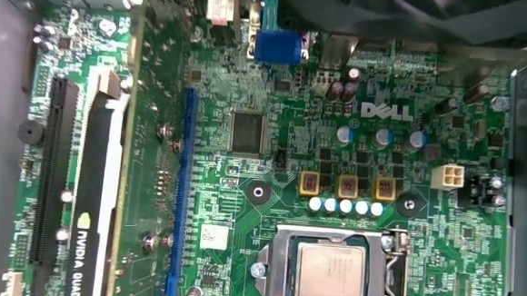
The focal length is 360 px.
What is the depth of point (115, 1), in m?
0.18
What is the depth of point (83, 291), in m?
0.10
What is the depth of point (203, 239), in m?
0.18
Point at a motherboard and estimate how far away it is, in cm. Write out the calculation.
Pixel: (221, 202)
Edge pixels: (17, 199), (505, 199)
Span in pixels = 505 − 17 = 488 px
Real span ≈ 24.1 cm
Depth = focal length × real span / span in pixels = 360 × 24.1 / 488 = 17.8 cm
